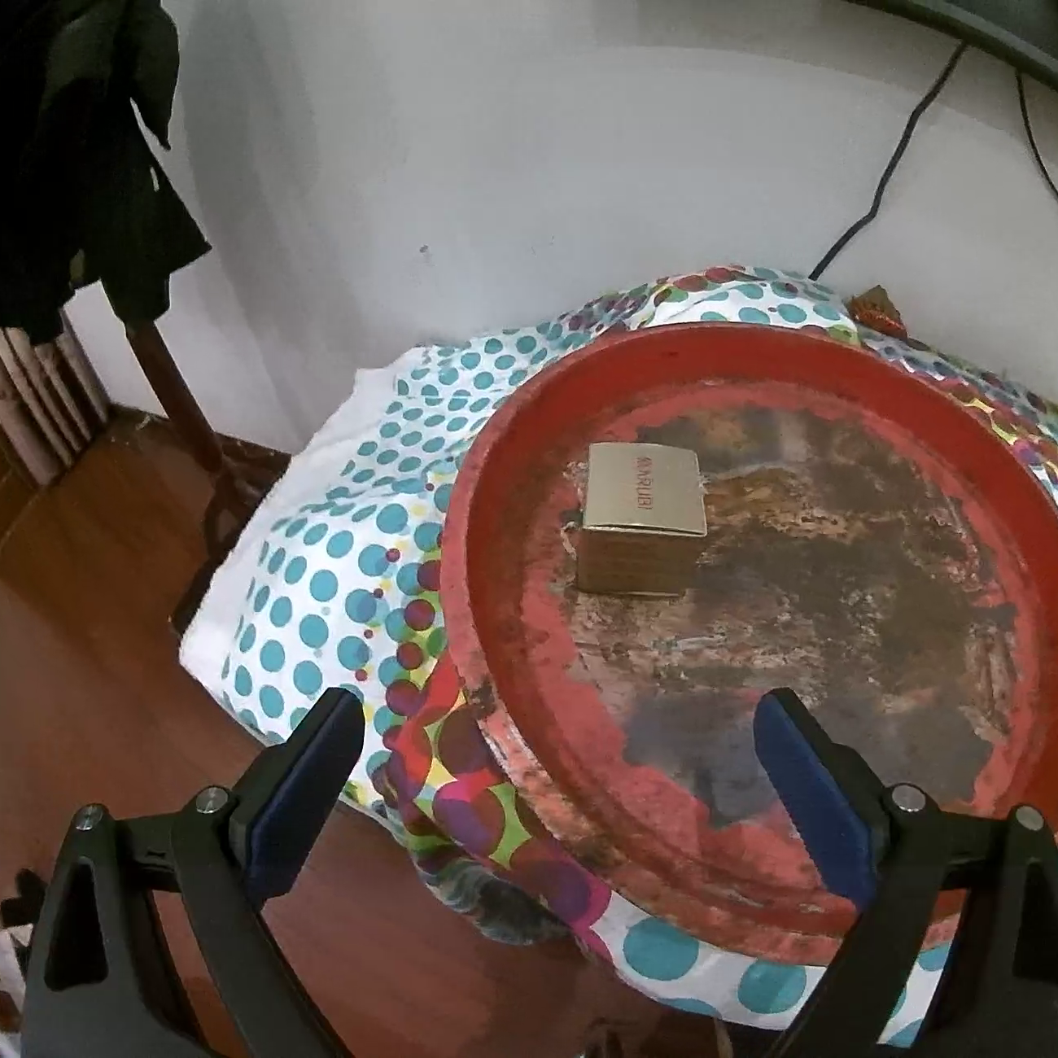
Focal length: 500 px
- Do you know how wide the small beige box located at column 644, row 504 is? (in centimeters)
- A grasp on the small beige box located at column 644, row 504 requires a jaw opening of about 4.3 centimeters.
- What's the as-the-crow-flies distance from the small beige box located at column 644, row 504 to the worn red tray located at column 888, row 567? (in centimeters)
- In the real scene, the small beige box located at column 644, row 504 and the worn red tray located at column 888, row 567 are separated by 13.6 centimeters, point to point.
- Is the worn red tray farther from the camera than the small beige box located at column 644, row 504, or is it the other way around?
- Comparing how far the worn red tray and the small beige box located at column 644, row 504 are from the camera, the farther is the worn red tray.
